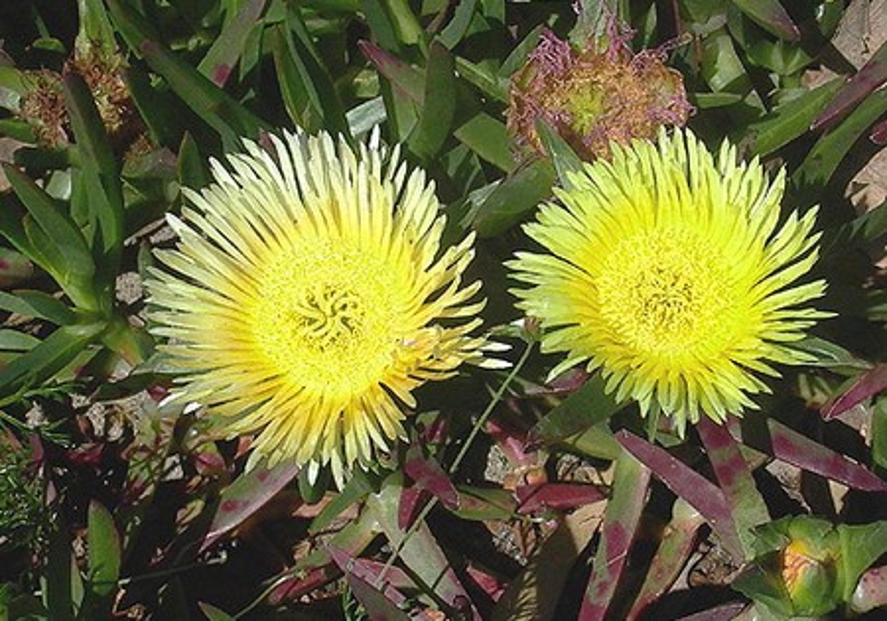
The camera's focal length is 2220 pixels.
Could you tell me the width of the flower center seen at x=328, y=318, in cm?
3.8 centimeters

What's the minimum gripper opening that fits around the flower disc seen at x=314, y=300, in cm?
8.4 centimeters

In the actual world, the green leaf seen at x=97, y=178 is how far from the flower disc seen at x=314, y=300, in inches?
2.8 inches

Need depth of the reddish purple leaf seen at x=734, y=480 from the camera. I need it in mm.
549 millimeters

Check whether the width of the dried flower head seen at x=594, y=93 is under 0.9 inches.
no

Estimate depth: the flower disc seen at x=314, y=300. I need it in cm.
55.1 centimeters

